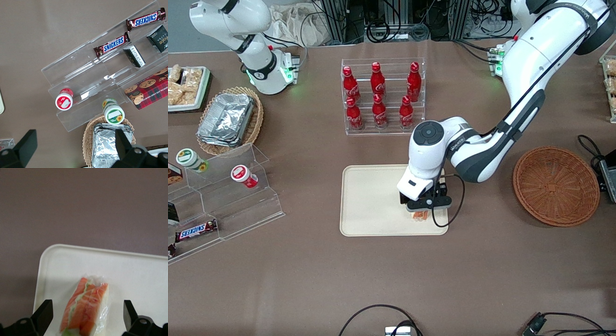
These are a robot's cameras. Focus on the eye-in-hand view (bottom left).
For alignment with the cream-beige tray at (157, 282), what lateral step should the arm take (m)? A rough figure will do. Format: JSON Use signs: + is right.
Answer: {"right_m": 0.12}
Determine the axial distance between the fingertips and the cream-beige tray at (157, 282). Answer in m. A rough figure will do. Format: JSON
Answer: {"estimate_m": 0.10}
